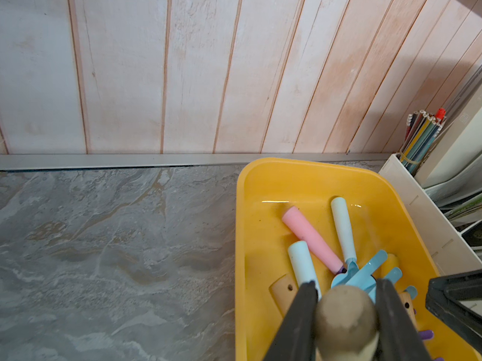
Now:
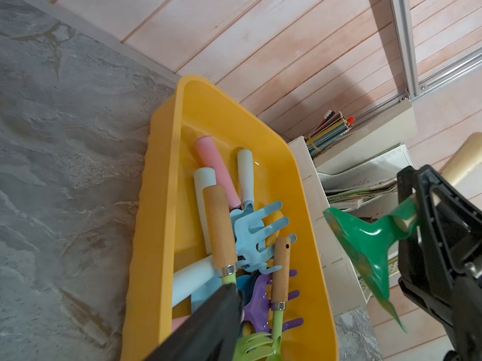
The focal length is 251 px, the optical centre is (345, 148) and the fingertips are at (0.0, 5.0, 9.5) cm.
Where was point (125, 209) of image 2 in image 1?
[233, 317]
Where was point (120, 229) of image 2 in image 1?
[230, 340]
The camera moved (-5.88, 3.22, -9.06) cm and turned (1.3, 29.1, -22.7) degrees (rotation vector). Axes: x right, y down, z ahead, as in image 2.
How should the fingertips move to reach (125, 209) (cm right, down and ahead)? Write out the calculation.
In image 1: (233, 317)
Lens distortion: small
Corrected for the turn = (233, 317) rotated by (-1.3, -29.1, 22.7) degrees = (-117, 310)
Shift in x = -117 − 125 = -242 px
Pixels from centre = -117 − 345 = -462 px
Depth = (focal length × move right − pixels from centre × move ahead) ÷ shift = (251 × (-5.88) − (-462) × (-9.06)) ÷ (-242) = (-1475.88 − 4185.72) ÷ (-242) = -5661.6 ÷ (-242) = 23.4 cm
Right of the camera ≈ -20.5 cm
Down from the camera ≈ 5.3 cm
Offset = (right, down, depth) − fingertips = (-20.5, 5.3, 23.4) − (0.0, 5.0, 9.5) = (-20.5, 0.3, 13.9) cm
Would closing now pinch that exact spot? no
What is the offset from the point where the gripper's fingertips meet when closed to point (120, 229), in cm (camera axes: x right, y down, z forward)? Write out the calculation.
In image 1: (230, 340)
Lens distortion: small
Corrected for the turn = (230, 340) rotated by (-1.3, -29.1, 22.7) degrees = (-149, 350)
Shift in x = -149 − 120 = -269 px
Pixels from centre = -149 − 345 = -494 px
Depth = (focal length × move right − pixels from centre × move ahead) ÷ shift = (251 × (-5.88) − (-494) × (-9.06)) ÷ (-269) = (-1475.88 − 4475.64) ÷ (-269) = -5951.52 ÷ (-269) = 22.1 cm
Right of the camera ≈ -19.9 cm
Down from the camera ≈ 6.7 cm
Offset = (right, down, depth) − fingertips = (-19.9, 6.7, 22.1) − (0.0, 5.0, 9.5) = (-19.9, 1.7, 12.6) cm
Would closing now pinch that exact spot? no
